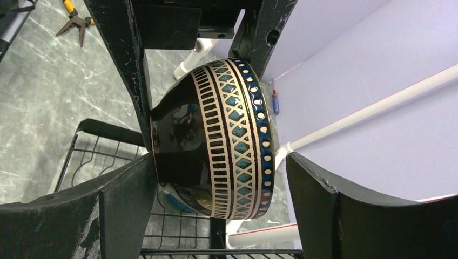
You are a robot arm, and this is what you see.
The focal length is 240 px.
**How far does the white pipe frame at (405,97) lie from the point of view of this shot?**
Along the camera's viewing axis, the white pipe frame at (405,97) is 533 mm out.

